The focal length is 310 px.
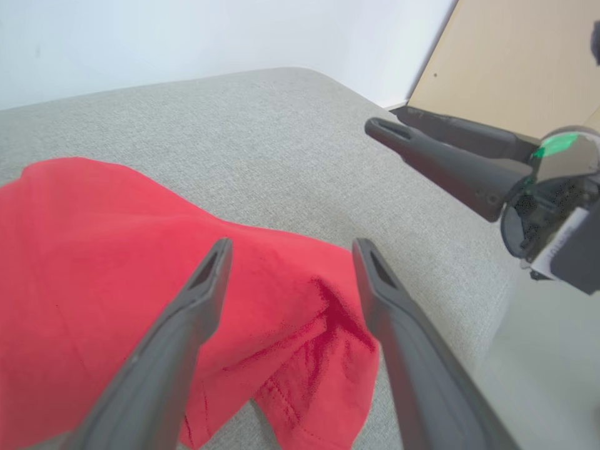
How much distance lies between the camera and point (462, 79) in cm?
110.4

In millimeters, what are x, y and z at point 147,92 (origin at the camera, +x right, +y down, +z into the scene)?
(-182, -158, 352)

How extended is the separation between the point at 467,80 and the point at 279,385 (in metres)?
1.265

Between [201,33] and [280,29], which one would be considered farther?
[280,29]

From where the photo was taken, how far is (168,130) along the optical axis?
29.7 centimetres

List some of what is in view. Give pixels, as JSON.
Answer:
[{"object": "red cloth", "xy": [77, 281]}]

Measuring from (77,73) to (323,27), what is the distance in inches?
21.66

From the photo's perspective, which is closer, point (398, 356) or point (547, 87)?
point (398, 356)

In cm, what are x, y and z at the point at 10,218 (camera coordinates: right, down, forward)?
(-11.3, -0.3, 11.2)

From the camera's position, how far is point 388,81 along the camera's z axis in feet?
3.701

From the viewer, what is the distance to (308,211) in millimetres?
271

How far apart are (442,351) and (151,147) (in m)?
0.281

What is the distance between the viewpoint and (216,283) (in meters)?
0.085

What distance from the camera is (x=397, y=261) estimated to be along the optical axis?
270 mm

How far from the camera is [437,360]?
62 millimetres

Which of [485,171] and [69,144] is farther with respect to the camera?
[69,144]

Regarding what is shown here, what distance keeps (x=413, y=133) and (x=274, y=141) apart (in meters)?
0.206

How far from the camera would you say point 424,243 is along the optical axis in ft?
0.974
